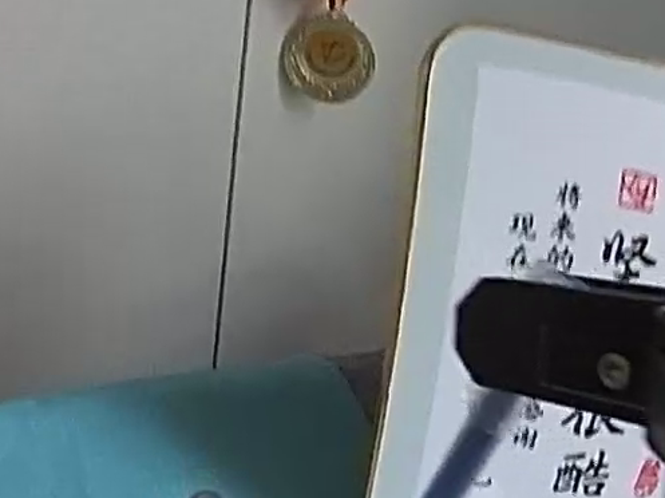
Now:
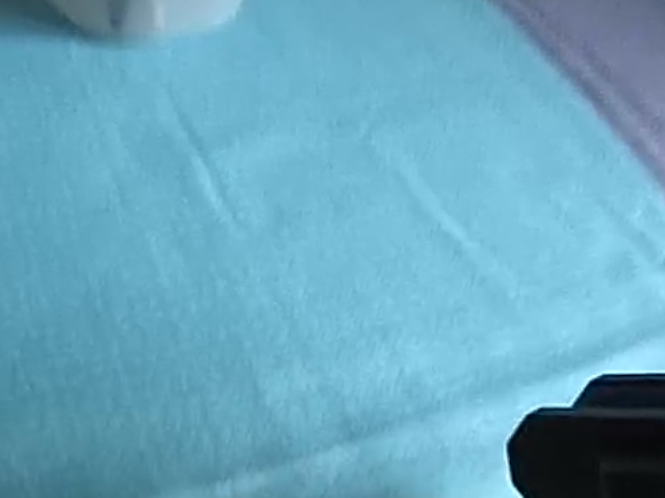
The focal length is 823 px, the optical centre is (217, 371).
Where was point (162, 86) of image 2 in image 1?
out of view
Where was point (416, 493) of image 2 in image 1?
out of view
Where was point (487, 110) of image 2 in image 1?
out of view
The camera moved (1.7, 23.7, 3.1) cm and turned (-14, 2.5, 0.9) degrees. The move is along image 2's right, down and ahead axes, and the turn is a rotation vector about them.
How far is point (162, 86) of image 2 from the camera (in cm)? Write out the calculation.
In image 1: out of view, so can't triangulate
Depth ≈ 24.3 cm
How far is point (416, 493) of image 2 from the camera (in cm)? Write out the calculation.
In image 1: out of view, so can't triangulate
Depth ≈ 17.2 cm
